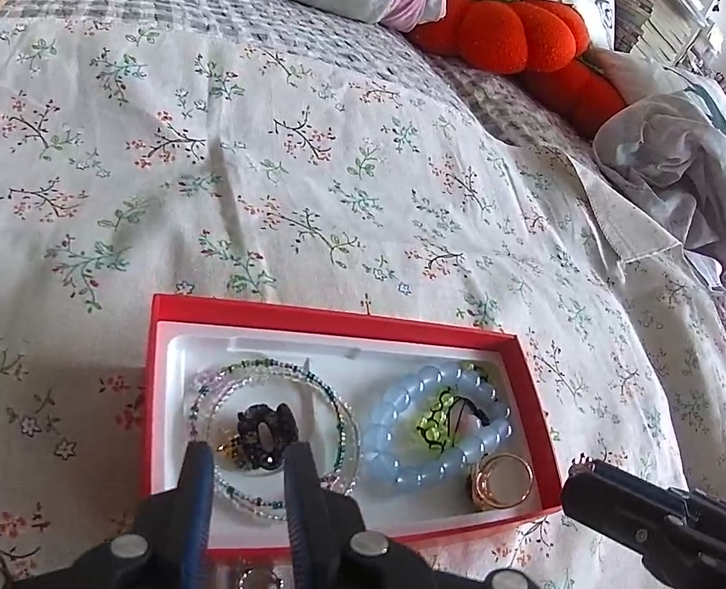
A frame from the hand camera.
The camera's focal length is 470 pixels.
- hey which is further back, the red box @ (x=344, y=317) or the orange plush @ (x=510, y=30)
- The orange plush is further away.
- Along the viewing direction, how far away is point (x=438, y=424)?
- Somewhere near 19.9cm.
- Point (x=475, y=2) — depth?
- Point (x=475, y=2) sits about 69.1cm away.
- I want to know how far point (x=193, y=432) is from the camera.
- Maybe 15.0cm.
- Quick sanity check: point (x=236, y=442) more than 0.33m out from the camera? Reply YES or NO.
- NO
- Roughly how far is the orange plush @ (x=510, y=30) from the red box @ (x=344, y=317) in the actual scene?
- I get 70.4cm.
